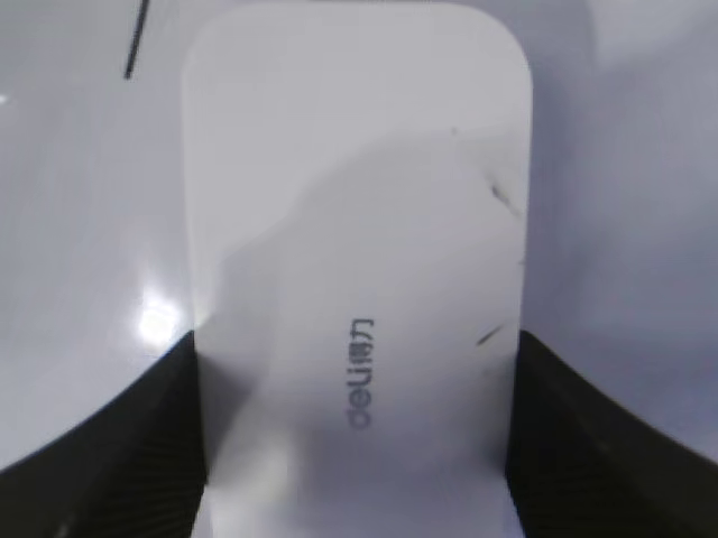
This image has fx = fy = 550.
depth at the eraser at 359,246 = 0.10 meters
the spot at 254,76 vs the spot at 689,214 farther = the spot at 689,214
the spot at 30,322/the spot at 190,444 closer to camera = the spot at 190,444
